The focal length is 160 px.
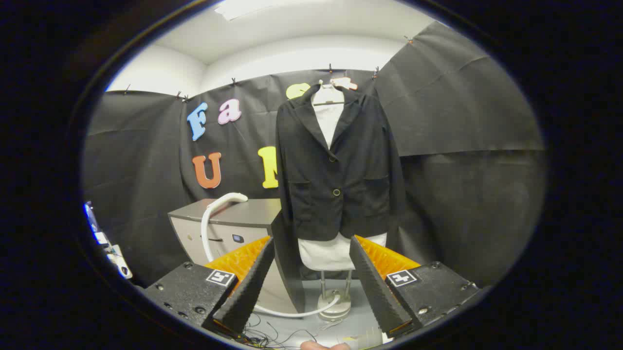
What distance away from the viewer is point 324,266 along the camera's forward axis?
0.532 meters

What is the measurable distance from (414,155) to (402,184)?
13.29 inches

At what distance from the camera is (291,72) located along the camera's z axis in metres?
0.970

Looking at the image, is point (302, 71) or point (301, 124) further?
point (302, 71)

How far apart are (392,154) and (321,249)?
1.569ft

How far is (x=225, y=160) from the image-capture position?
40.78 inches

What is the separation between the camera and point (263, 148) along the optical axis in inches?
40.80

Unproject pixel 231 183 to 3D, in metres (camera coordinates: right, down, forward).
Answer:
(-0.631, 0.055, 1.057)

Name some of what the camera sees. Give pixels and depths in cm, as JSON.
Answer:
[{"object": "jacket", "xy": [338, 167], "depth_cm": 51.9}]

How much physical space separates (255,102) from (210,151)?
0.559 meters

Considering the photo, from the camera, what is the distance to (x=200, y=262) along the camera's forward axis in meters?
0.477

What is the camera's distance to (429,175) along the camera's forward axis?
62.0 centimetres

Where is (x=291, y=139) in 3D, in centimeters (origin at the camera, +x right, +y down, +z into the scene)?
(-8.8, -16.0, 55.2)

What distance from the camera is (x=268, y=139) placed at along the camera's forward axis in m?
1.037

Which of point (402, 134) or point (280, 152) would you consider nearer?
point (280, 152)

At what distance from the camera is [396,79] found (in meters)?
0.679

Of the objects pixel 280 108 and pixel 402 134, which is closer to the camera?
pixel 280 108

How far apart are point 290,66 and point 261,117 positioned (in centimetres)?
61.3
